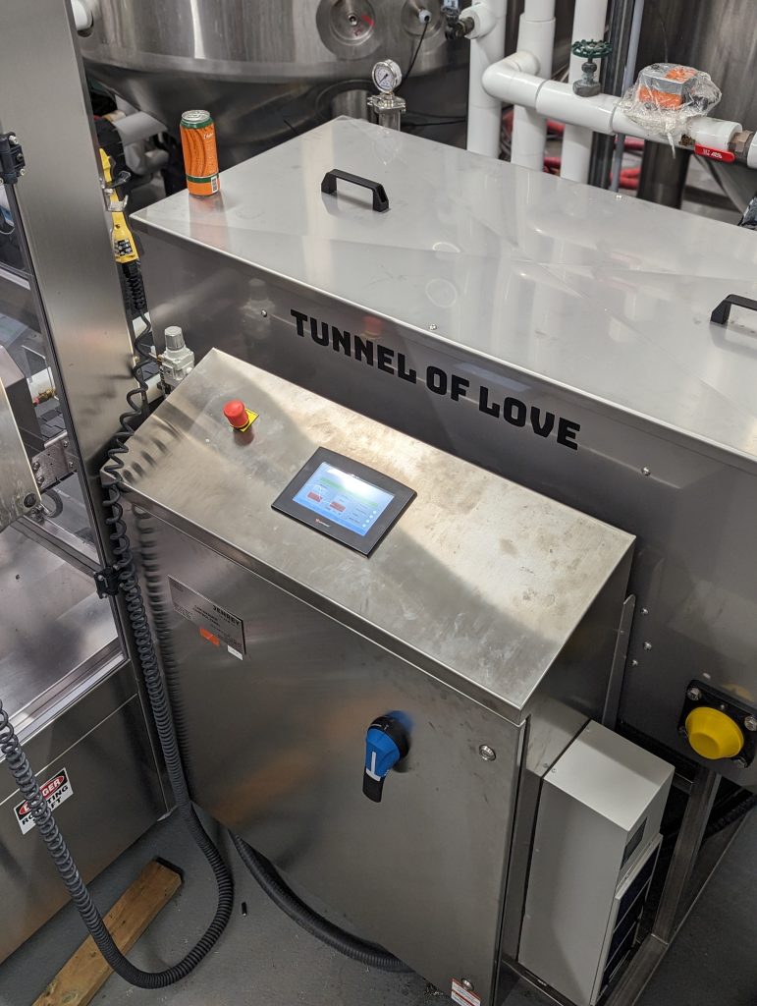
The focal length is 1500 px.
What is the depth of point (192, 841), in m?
2.87
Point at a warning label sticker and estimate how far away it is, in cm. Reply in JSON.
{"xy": [208, 618], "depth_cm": 238.7}
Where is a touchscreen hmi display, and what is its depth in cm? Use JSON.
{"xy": [343, 498], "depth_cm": 220.4}
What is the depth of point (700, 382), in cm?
214.9
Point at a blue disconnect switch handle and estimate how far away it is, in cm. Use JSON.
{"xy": [382, 754], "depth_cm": 217.2}
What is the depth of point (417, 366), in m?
2.32
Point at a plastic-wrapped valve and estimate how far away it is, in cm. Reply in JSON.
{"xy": [670, 98], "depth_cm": 292.3}
